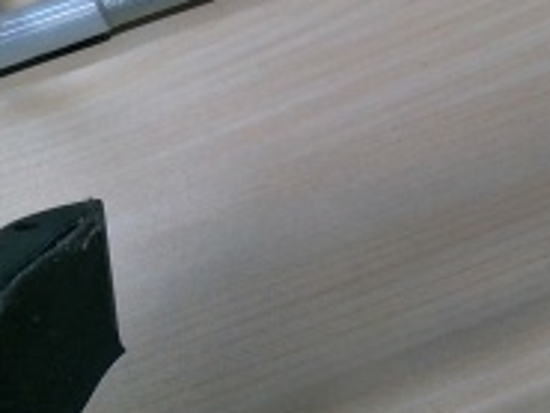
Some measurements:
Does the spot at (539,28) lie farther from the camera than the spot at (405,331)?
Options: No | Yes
Yes
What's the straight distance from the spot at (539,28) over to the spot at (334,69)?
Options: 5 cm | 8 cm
5 cm
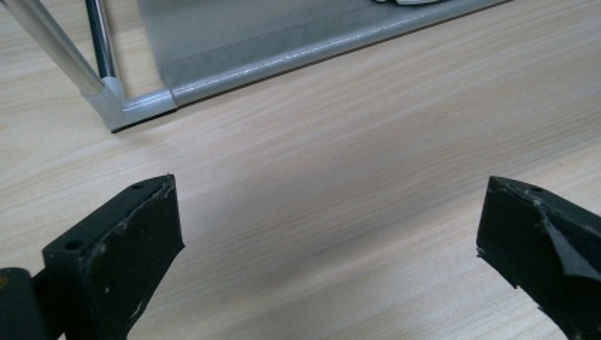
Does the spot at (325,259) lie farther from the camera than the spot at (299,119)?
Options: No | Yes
No
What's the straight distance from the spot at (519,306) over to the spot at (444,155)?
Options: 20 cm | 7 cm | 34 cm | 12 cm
7 cm
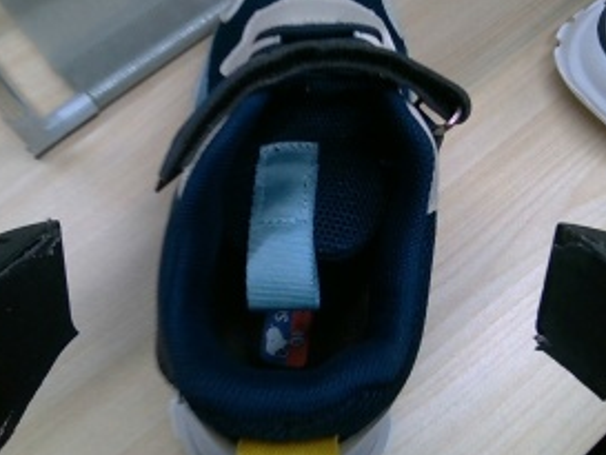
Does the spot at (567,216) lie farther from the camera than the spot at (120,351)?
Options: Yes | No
Yes
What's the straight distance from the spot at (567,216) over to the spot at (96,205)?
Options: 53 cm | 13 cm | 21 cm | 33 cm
21 cm
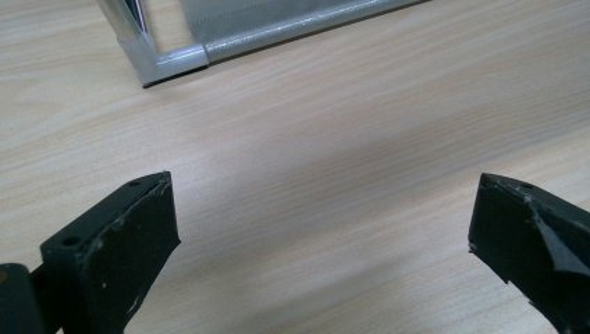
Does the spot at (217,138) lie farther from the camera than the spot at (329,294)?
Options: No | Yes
Yes
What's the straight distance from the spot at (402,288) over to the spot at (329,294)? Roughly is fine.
3 cm
